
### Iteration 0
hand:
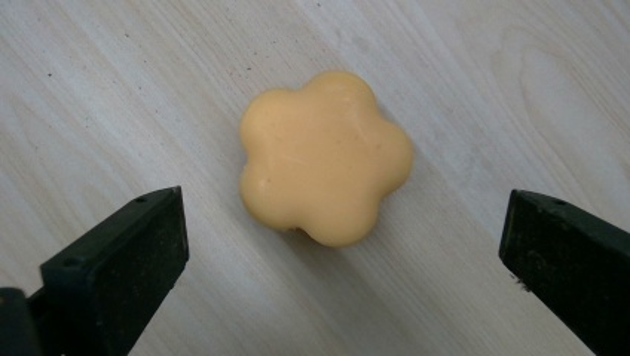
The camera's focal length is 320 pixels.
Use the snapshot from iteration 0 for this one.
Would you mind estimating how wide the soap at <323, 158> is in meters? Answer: about 0.057 m

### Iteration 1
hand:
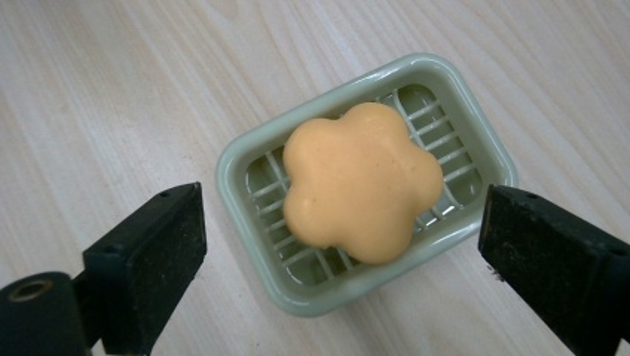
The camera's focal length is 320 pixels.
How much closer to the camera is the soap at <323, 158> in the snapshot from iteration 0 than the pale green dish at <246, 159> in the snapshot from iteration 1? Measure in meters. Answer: 0.034 m
